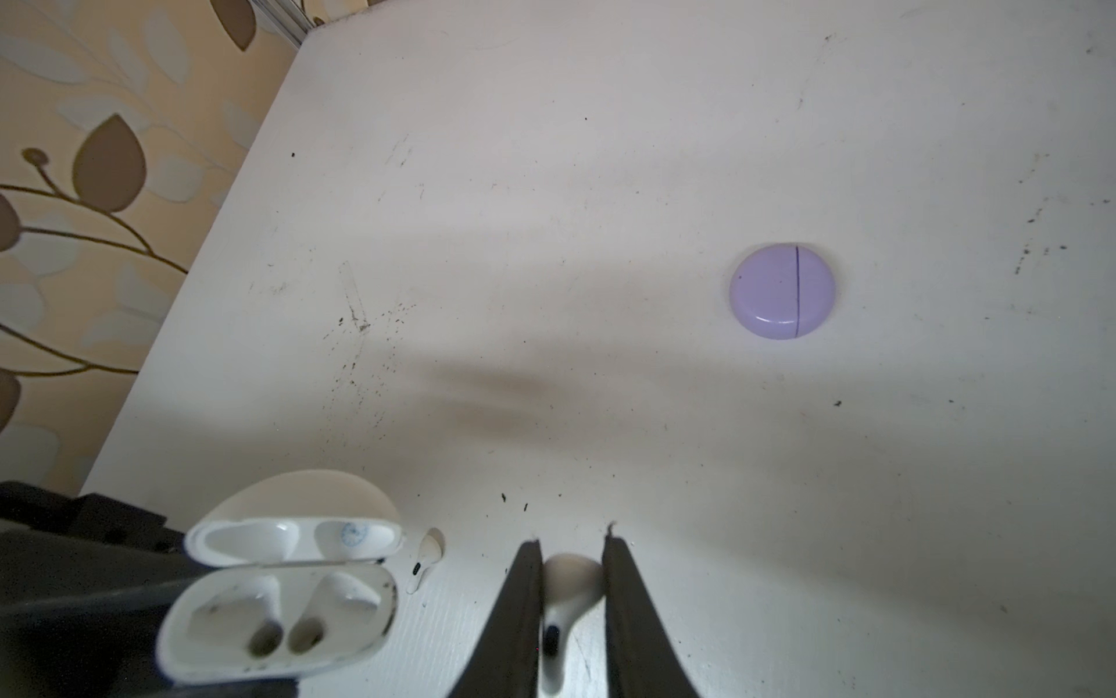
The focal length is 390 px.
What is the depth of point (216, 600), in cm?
9.1
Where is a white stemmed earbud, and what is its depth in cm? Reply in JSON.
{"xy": [571, 573], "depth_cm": 8.5}
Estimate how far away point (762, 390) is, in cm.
20.8
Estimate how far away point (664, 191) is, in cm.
27.1
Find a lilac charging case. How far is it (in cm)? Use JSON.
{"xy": [784, 287], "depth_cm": 20.0}
